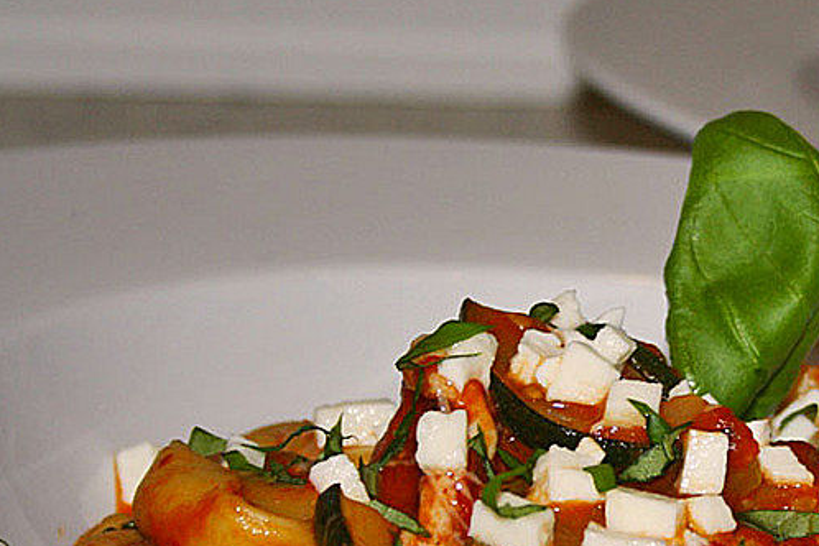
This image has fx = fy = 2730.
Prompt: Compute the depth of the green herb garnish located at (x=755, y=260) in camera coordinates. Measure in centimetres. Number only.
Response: 43

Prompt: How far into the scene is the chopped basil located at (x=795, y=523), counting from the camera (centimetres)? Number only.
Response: 40

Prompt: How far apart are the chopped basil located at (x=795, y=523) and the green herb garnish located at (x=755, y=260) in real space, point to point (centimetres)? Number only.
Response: 5

